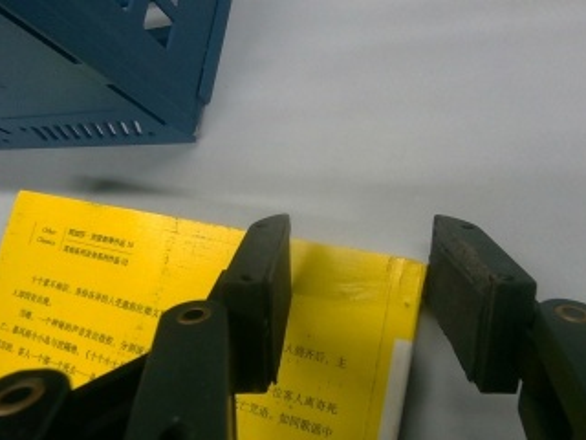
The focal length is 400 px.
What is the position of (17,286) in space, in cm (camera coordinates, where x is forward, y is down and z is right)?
(14.3, 2.3, -9.4)

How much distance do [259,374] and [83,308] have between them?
0.085 meters

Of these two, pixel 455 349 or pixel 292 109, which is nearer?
pixel 455 349

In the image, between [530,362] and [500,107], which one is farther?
[500,107]

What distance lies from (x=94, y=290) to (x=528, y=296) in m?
0.123

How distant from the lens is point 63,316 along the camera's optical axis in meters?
0.133

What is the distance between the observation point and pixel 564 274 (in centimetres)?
9.8

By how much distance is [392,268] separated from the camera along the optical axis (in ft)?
0.332

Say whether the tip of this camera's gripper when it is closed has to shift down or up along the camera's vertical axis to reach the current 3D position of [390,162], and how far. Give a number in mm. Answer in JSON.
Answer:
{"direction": "up", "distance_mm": 25}

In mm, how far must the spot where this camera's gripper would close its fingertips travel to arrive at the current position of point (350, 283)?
13

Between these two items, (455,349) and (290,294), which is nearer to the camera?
(455,349)

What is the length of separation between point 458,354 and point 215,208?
98 mm

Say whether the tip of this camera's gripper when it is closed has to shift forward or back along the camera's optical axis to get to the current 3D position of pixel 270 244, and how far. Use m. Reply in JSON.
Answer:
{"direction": "back", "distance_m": 0.030}

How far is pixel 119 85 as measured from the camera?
12.2 cm

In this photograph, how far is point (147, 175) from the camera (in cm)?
16.5

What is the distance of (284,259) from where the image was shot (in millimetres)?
84

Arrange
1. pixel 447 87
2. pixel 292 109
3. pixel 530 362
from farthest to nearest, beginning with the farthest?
pixel 292 109
pixel 447 87
pixel 530 362

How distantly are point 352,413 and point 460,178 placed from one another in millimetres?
72

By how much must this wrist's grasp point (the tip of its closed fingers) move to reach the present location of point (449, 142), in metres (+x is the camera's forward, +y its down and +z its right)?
(0.007, -0.031, 0.030)

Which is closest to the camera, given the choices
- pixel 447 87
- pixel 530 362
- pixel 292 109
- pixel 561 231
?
pixel 530 362

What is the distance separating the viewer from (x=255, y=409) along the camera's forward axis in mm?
105

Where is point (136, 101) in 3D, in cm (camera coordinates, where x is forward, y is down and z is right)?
(13.2, -3.8, -5.0)

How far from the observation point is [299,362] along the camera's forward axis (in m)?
0.103

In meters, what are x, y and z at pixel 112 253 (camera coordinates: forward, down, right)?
(0.132, 0.011, -0.057)

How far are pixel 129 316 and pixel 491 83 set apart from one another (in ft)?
0.431

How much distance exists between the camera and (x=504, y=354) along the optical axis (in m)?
0.067

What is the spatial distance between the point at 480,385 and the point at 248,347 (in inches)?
1.69
